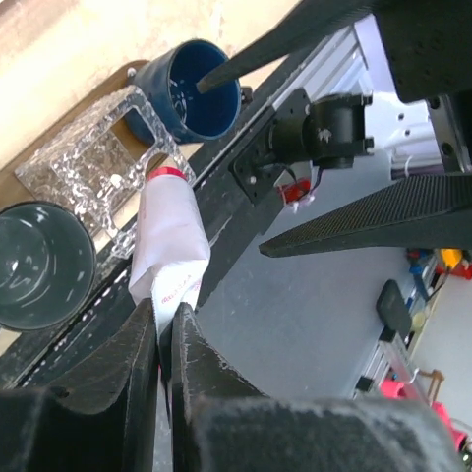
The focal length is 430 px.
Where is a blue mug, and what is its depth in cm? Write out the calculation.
Pixel: (200, 115)
Edge pixels: (166, 54), (226, 130)
Apparent size = √((226 - 166)² + (130 - 54)²) = 97 px
Real size ≈ 9.0 cm
Depth = focal length × real size / apparent size = 430 × 9.0 / 97 = 39.9 cm
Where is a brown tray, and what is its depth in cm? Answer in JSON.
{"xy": [2, 191], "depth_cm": 35.4}
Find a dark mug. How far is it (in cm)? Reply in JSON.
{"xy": [23, 255], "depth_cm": 35.9}
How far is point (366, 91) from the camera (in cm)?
75.7
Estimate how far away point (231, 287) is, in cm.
56.1
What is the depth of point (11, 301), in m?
0.348
